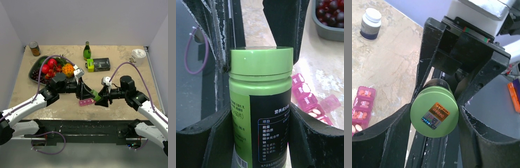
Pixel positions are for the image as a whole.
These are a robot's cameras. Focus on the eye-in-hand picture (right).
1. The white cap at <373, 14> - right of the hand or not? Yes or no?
no
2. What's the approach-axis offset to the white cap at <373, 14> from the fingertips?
32.0cm from the fingertips.
